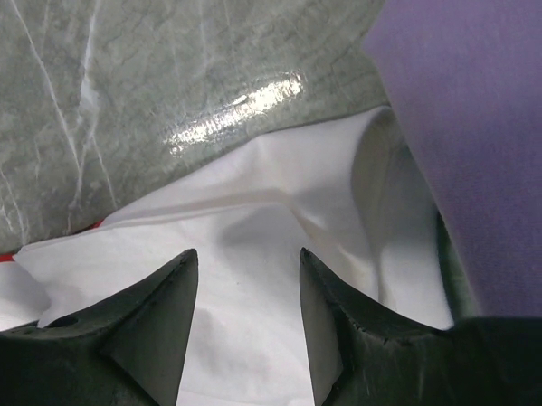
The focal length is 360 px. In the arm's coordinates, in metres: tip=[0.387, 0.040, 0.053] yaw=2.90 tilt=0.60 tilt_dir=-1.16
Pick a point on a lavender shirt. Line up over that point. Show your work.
Lavender shirt: at (470, 135)
Going straight down, the gripper lands at: (259, 245)
Offset right in the image ≈ 0.068 m
Offset up in the image ≈ 0.061 m
Image right, in the arm's axes = (cos(yaw), sin(yaw)) = (cos(2.90), sin(2.90)) = (-0.971, 0.239)
Image up, in the arm's axes = (-sin(yaw), cos(yaw)) = (-0.239, -0.971)
Move = offset right × image right + offset up × image up = 0.068 × (-0.971, 0.239) + 0.061 × (-0.239, -0.971) = (-0.081, -0.043) m
Goal = tip + move = (0.387, 0.040) + (-0.081, -0.043) = (0.306, -0.003) m
Length of the move = √((-0.081)² + (-0.043)²) = 0.092 m
Already lined up (within 0.02 m)? 0.092 ≥ 0.02, so no
